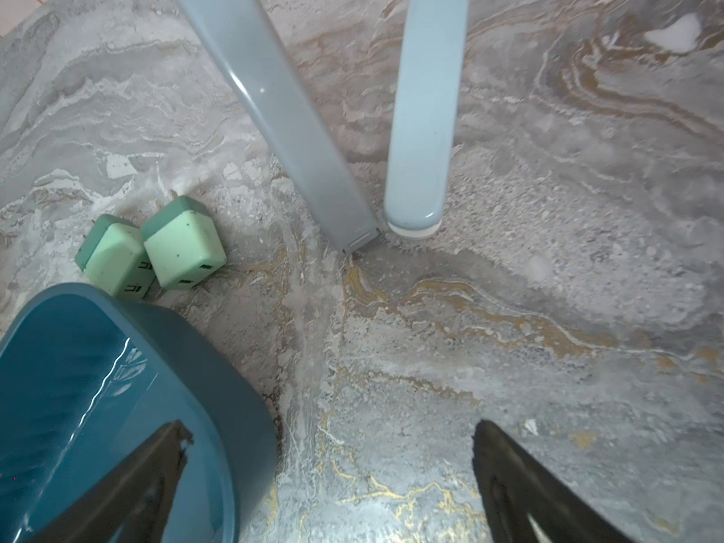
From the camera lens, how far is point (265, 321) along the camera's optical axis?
189 millimetres

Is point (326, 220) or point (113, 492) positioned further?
point (326, 220)

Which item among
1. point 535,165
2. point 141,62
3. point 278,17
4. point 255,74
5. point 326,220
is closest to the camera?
point 255,74

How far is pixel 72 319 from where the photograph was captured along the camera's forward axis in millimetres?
162

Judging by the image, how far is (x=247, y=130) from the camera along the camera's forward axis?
209 millimetres

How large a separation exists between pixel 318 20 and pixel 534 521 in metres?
0.265

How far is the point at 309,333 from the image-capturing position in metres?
0.182

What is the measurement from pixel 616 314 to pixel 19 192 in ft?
1.511

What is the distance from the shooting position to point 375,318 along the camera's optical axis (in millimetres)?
176

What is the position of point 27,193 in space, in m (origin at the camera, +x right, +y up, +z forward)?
(-0.311, 0.068, 0.251)

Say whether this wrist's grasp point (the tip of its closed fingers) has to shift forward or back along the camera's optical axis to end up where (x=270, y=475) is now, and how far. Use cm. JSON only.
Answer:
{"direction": "forward", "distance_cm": 6.0}

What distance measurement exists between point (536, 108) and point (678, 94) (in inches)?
2.34

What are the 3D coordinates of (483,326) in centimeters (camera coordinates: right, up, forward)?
(6.2, -2.7, 16.5)

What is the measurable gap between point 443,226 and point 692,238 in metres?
0.107

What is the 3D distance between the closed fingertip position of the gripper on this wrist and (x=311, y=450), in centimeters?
9.3

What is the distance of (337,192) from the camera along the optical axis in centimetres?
14.4

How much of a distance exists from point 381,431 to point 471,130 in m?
0.164

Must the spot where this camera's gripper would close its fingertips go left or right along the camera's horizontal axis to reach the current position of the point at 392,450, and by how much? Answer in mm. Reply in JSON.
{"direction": "right", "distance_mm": 24}

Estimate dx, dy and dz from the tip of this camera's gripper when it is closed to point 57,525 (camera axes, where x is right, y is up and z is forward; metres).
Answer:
(-0.042, 0.009, -0.049)

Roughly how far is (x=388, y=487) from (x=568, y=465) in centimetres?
8.5

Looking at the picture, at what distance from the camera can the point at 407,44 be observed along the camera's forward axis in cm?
13.8

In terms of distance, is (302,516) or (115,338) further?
(115,338)

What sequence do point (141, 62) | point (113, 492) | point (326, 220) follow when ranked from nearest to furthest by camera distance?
point (113, 492) < point (326, 220) < point (141, 62)

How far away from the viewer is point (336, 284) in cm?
18.3

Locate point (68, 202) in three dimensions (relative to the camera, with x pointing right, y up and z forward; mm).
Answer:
(-255, 56, 238)

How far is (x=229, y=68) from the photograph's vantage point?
116 mm
